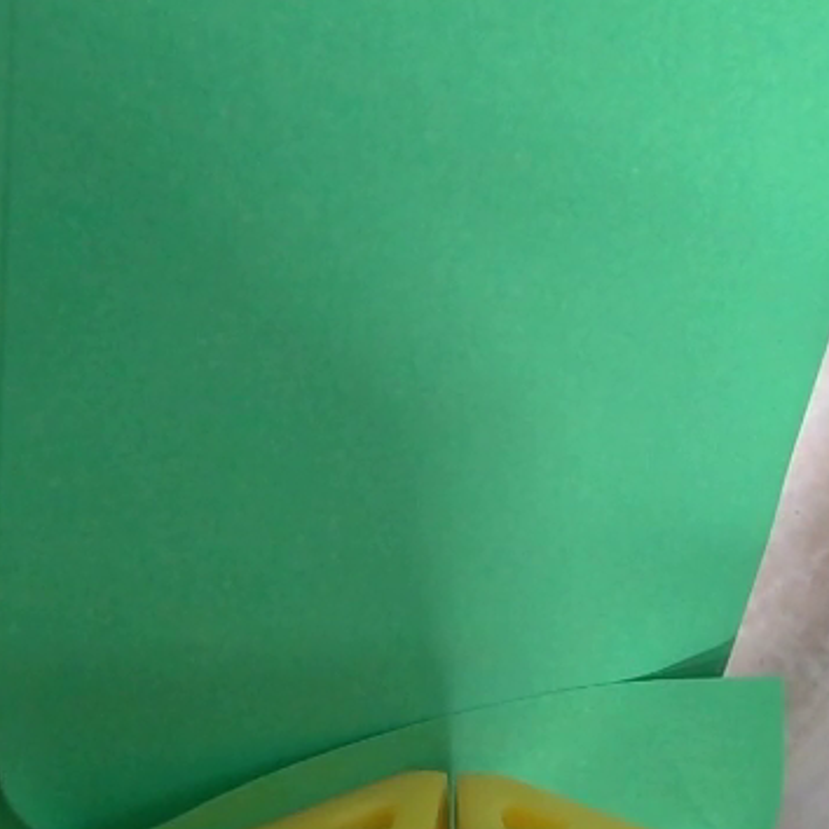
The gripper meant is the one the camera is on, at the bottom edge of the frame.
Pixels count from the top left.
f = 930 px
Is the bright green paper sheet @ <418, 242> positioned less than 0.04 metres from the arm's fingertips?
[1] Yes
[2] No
[2]
